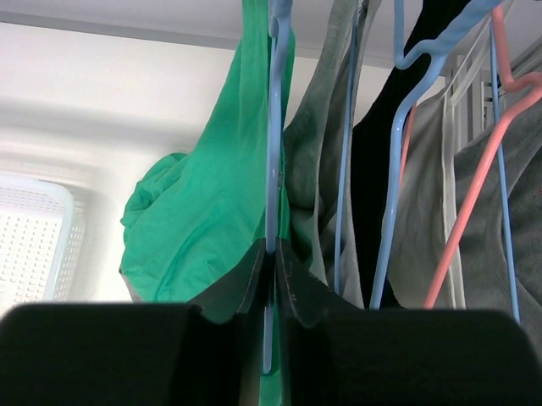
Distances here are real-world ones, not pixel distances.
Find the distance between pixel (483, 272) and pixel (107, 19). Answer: 70.7 cm
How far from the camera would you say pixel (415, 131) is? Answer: 31.9 cm
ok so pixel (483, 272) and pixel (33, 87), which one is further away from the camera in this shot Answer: Pixel (33, 87)
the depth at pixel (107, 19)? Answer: 60.1 cm
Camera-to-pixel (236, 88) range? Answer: 34.0 cm
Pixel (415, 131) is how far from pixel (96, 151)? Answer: 49.7 cm
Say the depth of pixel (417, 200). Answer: 32.7 cm
